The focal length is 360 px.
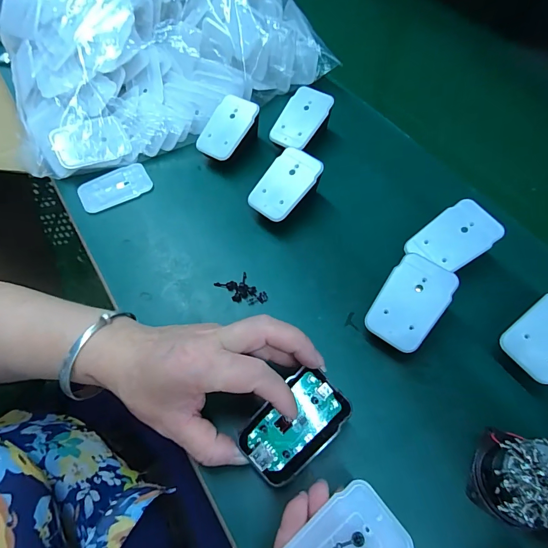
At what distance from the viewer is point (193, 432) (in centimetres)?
22.0

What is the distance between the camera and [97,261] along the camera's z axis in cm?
33.1

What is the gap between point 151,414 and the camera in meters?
0.221

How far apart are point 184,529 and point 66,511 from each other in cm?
8.6

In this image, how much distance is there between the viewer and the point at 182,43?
40.0 centimetres

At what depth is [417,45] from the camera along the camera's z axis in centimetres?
75.5

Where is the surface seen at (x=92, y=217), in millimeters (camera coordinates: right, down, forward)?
(-180, -56, 360)

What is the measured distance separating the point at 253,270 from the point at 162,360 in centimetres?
13.2

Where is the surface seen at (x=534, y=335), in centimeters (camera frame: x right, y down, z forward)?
(18.6, 4.4, 25.9)

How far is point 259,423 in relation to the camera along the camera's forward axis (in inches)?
9.14

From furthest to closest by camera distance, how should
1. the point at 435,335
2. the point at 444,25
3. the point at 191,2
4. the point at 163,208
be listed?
the point at 444,25 → the point at 191,2 → the point at 163,208 → the point at 435,335

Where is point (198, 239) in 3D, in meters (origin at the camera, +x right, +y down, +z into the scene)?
(-0.072, -0.033, 0.349)

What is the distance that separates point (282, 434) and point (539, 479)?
0.149m

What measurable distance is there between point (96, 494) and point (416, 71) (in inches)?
35.23

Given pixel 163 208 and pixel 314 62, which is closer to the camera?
pixel 163 208

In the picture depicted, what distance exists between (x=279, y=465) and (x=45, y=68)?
43.8 centimetres

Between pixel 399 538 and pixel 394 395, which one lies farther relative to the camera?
pixel 394 395

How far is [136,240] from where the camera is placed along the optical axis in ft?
1.134

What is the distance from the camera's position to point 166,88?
1.340 feet

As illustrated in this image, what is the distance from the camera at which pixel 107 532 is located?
237 millimetres

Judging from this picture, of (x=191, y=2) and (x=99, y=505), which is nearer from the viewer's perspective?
(x=99, y=505)

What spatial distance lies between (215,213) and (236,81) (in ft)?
0.532

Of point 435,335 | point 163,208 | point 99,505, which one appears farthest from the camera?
point 163,208
